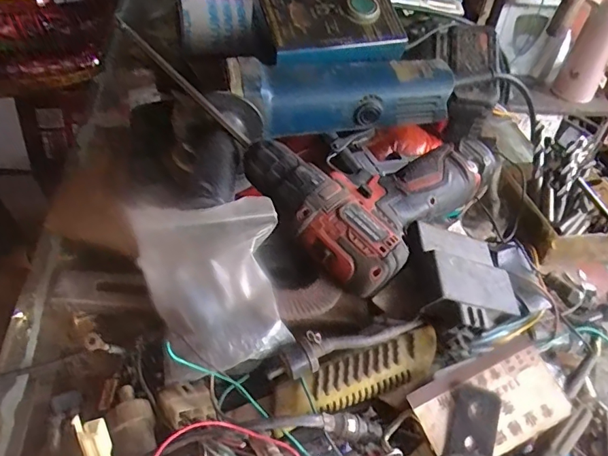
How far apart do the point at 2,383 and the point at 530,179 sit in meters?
0.482

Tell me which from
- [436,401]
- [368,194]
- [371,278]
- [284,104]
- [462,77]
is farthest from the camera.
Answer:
[462,77]

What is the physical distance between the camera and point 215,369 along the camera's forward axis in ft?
0.990

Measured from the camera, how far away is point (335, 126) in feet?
1.544

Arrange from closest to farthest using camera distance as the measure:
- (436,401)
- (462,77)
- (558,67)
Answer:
(436,401) → (462,77) → (558,67)

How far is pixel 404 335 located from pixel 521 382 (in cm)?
7.7

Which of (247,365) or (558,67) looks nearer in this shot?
(247,365)

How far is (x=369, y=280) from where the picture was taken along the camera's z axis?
13.35 inches

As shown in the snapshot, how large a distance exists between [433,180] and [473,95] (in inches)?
6.19

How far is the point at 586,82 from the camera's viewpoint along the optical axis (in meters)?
1.798

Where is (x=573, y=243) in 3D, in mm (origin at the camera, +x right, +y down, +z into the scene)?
(244, 14, 441)

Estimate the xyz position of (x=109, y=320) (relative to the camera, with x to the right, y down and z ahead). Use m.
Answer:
(-0.141, 0.067, 0.354)

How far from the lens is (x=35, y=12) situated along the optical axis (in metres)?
1.219

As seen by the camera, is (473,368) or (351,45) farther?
(351,45)

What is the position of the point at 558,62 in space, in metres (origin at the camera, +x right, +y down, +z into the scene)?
(1.032, -0.670, 1.981)

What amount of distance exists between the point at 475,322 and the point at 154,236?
226 millimetres

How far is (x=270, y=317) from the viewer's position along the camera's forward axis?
1.022 ft

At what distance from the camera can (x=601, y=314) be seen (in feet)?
1.325

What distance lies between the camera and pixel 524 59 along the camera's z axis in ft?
6.391

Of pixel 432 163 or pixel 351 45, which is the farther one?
pixel 351 45

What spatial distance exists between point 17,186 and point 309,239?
3.389 feet

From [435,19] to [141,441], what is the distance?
22.93 inches

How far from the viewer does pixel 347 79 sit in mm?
465
